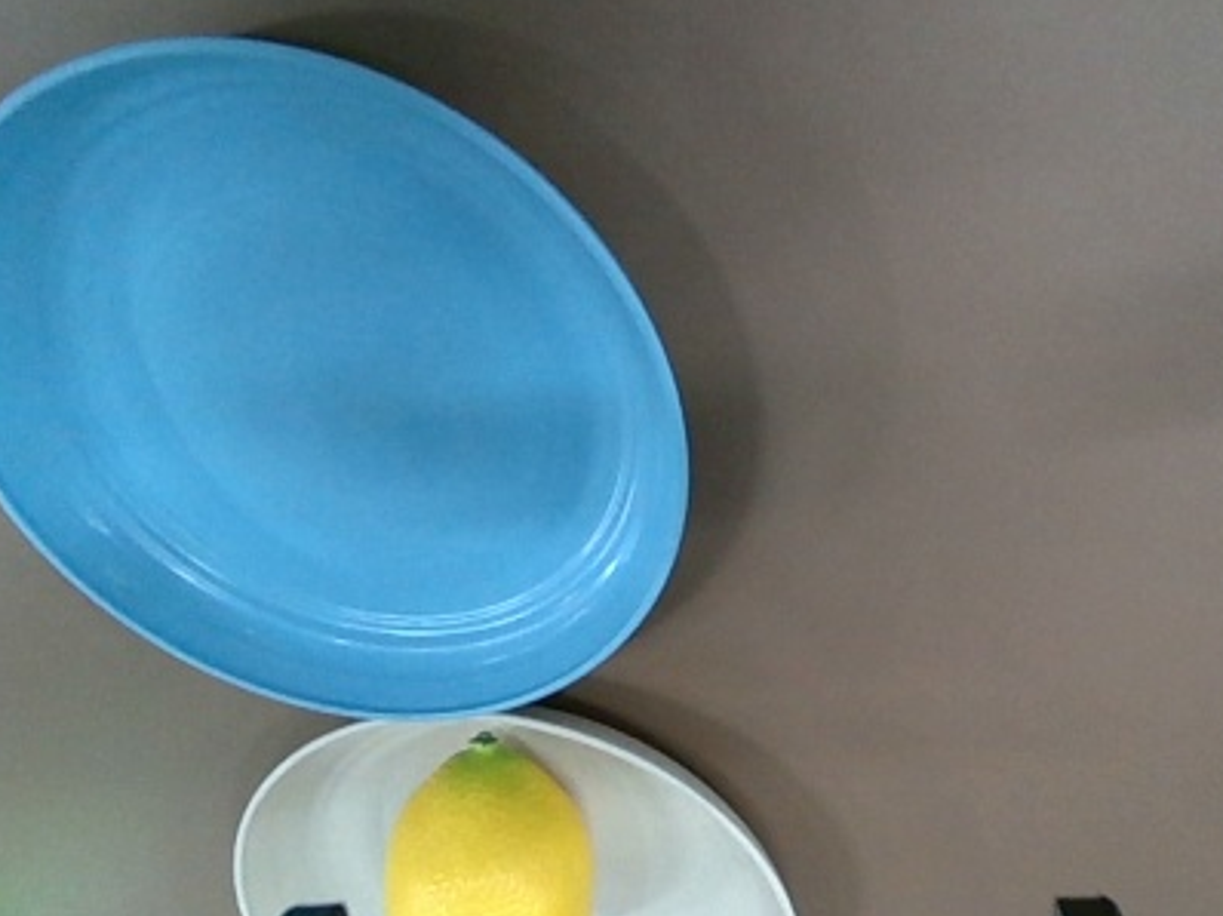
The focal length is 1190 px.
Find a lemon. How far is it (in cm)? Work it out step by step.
Location: (487, 886)
Edges: (385, 876), (591, 876)
Span in pixels = 591 - 385 = 206 px
True span ~ 6.2 cm
Depth = focal length * true span / span in pixels = 1190 * 6.2 / 206 = 35.8 cm
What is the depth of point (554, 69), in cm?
26.8
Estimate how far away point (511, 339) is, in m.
0.30
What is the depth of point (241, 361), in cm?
31.6
